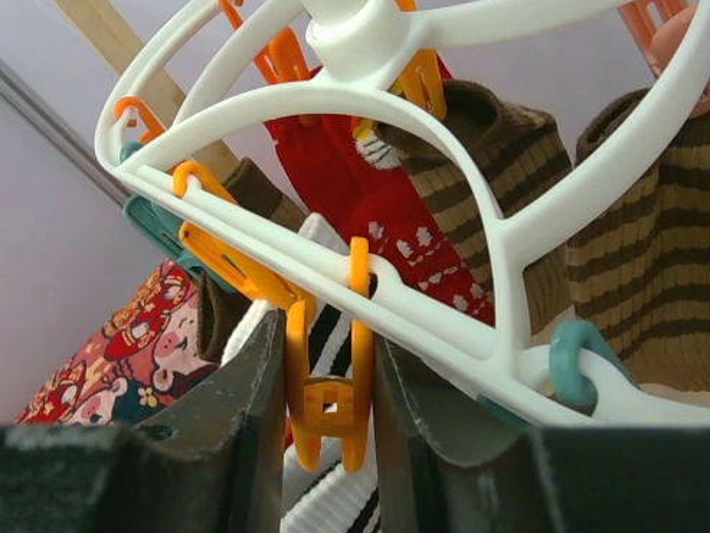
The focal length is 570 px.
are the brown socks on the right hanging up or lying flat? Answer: they're hanging up from the rack.
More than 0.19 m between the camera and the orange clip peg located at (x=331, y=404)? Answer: no
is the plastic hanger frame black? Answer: no, it's white
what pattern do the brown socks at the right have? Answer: they have dark horizontal stripes on a lighter brown knit.
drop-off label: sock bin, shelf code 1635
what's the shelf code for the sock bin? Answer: 1635
